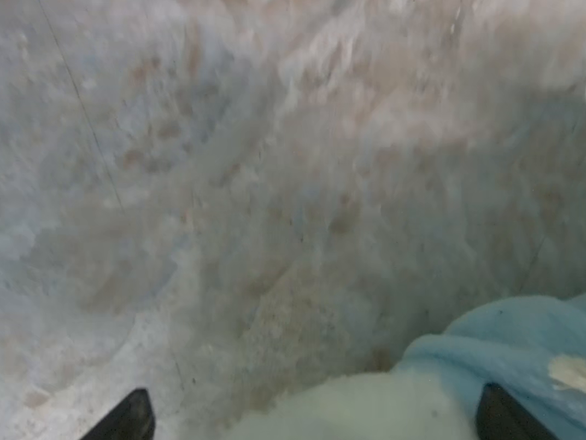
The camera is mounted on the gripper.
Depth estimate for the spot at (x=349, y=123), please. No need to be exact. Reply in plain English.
About 156 millimeters from the camera.

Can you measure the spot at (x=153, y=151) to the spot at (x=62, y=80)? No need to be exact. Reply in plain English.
Roughly 43 millimeters in a straight line.

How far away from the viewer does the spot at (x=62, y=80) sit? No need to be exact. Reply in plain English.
Around 147 millimeters.

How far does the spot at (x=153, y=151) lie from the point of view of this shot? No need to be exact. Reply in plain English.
Roughly 150 millimeters from the viewpoint.

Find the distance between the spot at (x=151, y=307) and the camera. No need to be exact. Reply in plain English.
The spot at (x=151, y=307) sits about 152 millimeters away.

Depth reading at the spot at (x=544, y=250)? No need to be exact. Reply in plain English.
Around 165 millimeters.

